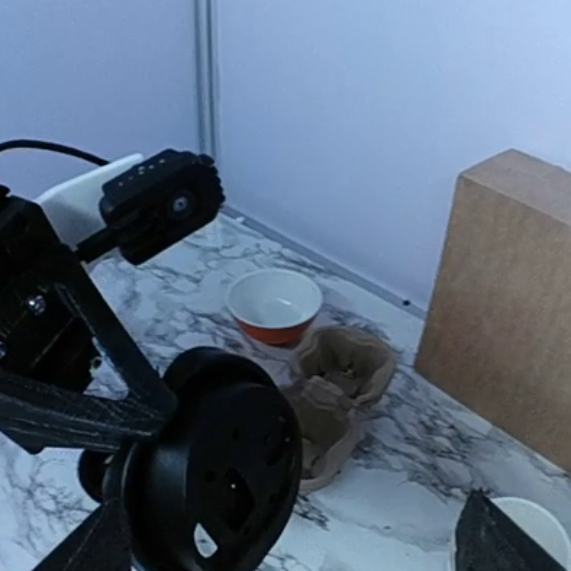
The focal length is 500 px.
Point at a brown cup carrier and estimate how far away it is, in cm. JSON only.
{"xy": [344, 367], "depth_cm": 56.6}
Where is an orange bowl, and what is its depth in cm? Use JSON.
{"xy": [273, 303], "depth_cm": 65.1}
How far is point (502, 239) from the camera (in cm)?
42.6
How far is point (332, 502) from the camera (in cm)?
44.4
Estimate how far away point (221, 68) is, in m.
0.81
